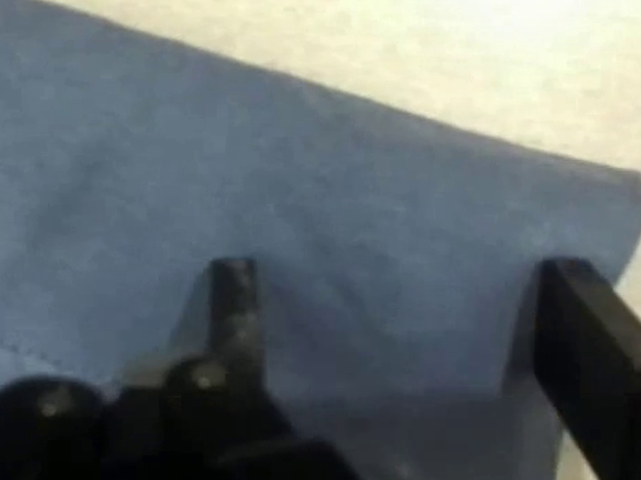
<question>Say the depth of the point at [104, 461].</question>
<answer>about 115 mm</answer>
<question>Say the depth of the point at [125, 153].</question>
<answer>about 176 mm</answer>
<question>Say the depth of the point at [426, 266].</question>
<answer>about 173 mm</answer>
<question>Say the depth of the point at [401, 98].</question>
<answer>about 203 mm</answer>
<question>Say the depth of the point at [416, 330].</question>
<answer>about 177 mm</answer>
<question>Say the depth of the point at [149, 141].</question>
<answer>about 176 mm</answer>
